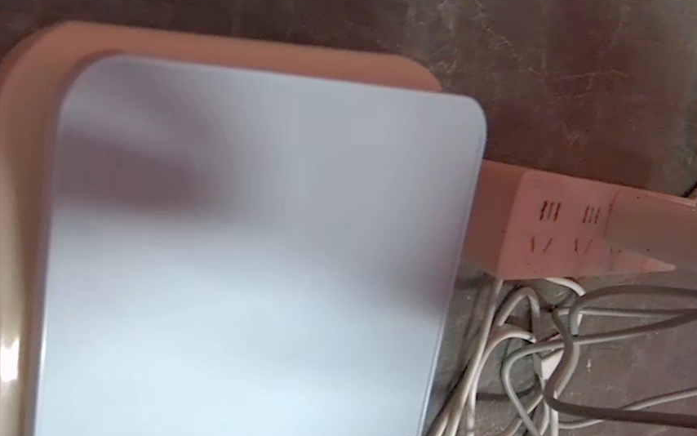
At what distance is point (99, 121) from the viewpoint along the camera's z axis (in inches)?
3.87

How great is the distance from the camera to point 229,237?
0.13m

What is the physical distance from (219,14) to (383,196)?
0.217 feet

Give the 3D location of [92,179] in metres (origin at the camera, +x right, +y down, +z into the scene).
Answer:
(-0.051, -0.007, 0.101)

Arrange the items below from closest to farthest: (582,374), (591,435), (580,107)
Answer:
1. (580,107)
2. (582,374)
3. (591,435)

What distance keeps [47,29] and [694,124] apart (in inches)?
18.30

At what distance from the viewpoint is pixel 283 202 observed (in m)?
0.14

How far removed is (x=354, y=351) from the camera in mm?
171

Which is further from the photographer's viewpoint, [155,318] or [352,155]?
[352,155]

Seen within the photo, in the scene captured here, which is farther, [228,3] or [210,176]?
[228,3]

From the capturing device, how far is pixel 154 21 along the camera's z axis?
0.13 meters

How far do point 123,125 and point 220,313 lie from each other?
0.05 metres

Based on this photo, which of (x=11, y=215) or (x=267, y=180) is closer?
(x=11, y=215)

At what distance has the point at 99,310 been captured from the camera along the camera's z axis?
10.9 cm

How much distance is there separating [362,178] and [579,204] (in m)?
0.16

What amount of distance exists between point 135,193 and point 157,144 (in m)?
0.01

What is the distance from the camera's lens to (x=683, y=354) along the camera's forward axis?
2.028 feet

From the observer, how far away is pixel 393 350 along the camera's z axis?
18.4 centimetres

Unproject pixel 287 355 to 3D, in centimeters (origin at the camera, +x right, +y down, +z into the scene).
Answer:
(-1.8, 3.4, 15.2)

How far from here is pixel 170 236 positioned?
11.6cm

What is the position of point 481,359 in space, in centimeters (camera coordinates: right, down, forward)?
(6.2, 6.5, 31.2)

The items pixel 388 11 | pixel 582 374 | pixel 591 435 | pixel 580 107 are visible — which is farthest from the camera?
pixel 591 435
